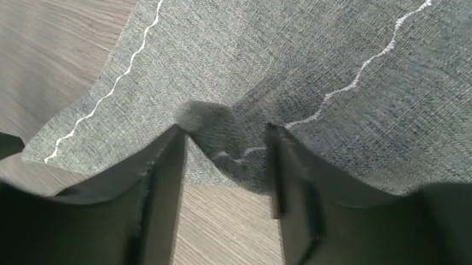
lateral correction for the cloth at [339, 15]	Right
the cloth at [339, 15] axial distance ahead of gripper	61mm
